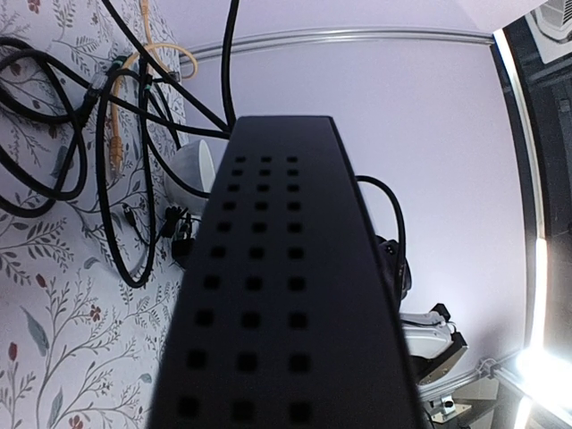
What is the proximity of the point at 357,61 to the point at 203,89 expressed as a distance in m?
0.396

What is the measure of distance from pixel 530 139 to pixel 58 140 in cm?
234.8

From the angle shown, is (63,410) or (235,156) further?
(63,410)

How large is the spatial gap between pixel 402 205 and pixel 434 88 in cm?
34.2

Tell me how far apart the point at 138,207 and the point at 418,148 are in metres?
0.674

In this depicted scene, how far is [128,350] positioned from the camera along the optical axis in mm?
224

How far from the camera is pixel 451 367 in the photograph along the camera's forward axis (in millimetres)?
400

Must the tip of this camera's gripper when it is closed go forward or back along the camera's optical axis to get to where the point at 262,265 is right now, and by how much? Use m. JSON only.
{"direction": "back", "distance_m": 0.051}

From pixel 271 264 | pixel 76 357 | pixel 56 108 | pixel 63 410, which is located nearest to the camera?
pixel 271 264

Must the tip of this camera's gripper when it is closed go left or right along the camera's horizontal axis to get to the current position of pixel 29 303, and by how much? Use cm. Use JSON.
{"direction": "left", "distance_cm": 14.4}

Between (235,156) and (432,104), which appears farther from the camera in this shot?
(432,104)

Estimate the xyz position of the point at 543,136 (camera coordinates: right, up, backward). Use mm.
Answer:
(1949, 552, -1653)

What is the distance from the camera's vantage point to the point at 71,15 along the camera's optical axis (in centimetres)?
18.5

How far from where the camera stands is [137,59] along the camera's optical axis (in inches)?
13.44

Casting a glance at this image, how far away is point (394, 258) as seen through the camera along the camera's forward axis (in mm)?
275

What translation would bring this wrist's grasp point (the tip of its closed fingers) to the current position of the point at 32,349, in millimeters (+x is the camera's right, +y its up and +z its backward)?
(-139, -25, -23)

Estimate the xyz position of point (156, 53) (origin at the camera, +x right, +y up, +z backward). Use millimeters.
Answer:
(-216, 268, -444)

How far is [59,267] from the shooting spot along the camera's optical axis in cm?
16.1

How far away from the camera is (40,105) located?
15.5cm

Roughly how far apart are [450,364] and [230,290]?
498mm

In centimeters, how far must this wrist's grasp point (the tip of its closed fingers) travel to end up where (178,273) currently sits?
35.5

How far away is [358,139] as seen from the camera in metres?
0.715

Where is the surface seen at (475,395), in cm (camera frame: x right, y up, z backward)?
(60.5, -58.2, -70.1)

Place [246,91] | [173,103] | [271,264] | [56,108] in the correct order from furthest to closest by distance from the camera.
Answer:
1. [246,91]
2. [173,103]
3. [56,108]
4. [271,264]

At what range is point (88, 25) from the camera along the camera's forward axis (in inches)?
8.48

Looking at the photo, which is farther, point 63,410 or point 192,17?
point 192,17

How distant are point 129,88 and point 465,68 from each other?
2.878ft
